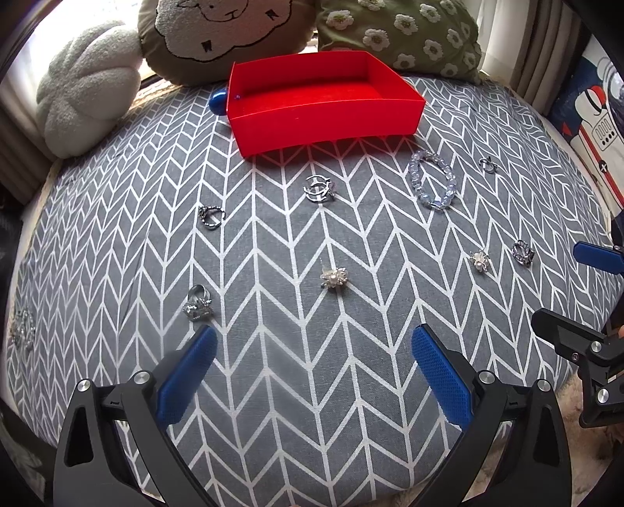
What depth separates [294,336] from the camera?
0.509ft

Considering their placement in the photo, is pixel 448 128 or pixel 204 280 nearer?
pixel 204 280

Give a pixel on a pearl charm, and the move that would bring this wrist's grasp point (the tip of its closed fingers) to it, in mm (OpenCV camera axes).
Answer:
(333, 277), offset (15, -22, 28)

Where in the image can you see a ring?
[198, 304]

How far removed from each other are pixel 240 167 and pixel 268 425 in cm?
22.7

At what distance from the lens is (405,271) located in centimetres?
17.1

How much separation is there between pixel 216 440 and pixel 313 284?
5.43 inches

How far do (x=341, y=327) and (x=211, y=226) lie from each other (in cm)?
13.6

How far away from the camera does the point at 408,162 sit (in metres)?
0.221

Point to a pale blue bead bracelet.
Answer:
(431,180)

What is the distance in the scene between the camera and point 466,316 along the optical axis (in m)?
0.153

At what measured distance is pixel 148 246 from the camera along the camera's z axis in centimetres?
19.1

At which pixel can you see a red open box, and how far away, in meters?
[324,117], 0.200 meters

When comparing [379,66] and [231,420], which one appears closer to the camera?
[231,420]

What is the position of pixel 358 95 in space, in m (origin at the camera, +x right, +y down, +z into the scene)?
(0.068, -0.234, 0.280)

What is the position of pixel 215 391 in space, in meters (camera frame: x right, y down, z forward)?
(-0.067, 0.093, 0.139)

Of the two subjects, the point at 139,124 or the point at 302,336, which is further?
the point at 139,124

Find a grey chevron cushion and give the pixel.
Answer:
(272, 389)

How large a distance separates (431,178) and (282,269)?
172 millimetres

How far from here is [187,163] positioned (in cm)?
23.5

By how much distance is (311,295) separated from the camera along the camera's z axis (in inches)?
6.58

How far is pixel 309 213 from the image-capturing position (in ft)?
0.641
